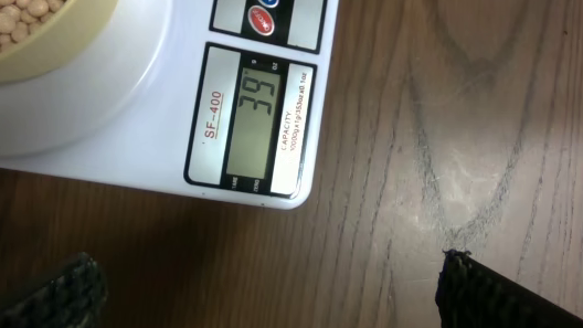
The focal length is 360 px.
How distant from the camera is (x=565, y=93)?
21.8 cm

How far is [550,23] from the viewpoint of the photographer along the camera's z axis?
0.719ft

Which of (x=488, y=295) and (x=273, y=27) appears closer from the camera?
(x=488, y=295)

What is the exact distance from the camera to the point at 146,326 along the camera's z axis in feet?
0.598

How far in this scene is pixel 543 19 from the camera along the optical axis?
0.219 meters

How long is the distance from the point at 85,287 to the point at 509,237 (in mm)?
213

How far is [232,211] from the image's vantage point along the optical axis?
0.624 feet

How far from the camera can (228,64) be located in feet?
0.558

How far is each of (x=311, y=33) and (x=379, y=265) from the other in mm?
129

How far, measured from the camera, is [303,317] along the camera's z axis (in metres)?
0.193

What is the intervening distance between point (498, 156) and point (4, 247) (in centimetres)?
27.1

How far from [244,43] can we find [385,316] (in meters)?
0.162

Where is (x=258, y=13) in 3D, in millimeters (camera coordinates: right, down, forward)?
(-16, -74, 174)

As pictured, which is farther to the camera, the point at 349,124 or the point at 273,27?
the point at 349,124

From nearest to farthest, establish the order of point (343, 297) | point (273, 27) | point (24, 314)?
point (24, 314)
point (273, 27)
point (343, 297)

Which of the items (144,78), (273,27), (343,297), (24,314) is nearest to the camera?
(24,314)

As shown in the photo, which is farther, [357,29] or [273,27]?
[357,29]

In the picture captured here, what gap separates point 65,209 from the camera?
0.179 metres

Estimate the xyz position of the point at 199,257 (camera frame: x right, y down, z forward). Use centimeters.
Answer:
(-4.8, 4.9, 18.7)

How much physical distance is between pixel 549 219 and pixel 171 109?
8.56 inches

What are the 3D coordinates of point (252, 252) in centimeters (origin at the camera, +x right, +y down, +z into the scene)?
(-2.1, 4.7, 19.1)

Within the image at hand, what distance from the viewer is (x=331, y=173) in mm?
198

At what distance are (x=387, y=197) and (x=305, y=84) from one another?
7.7 cm
